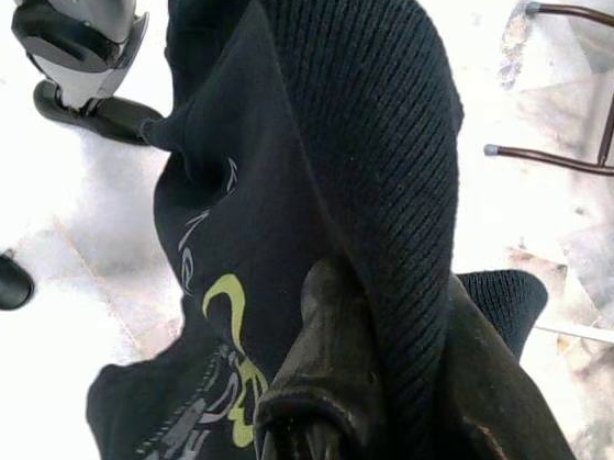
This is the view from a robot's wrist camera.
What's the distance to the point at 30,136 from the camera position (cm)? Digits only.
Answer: 67.2
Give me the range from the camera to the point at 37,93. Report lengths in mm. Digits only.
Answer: 659
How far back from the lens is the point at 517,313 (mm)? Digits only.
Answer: 92
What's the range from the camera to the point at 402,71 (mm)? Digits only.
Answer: 62
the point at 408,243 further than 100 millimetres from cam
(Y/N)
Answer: N
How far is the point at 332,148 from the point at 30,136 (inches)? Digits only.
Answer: 29.6
